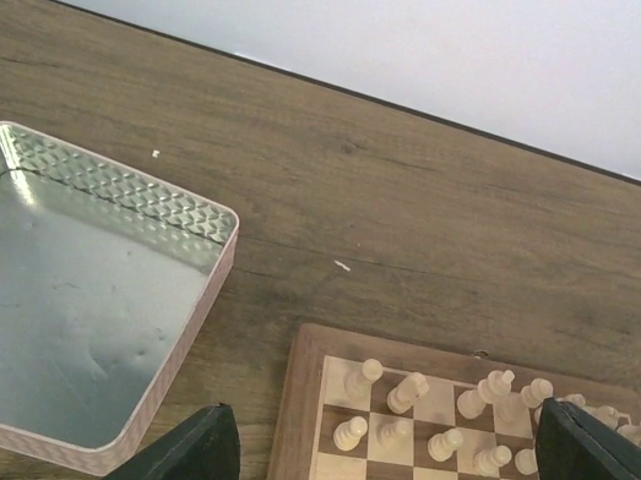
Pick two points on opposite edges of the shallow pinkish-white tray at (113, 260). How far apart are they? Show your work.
Physical size: about 18.2 cm
Opposite edges: (12, 450), (121, 165)
Size in pixels = sqrt((121 - 12)^2 + (450 - 165)^2) = 305 px
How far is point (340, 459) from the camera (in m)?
0.29
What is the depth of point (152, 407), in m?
0.27
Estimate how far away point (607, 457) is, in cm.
6.8
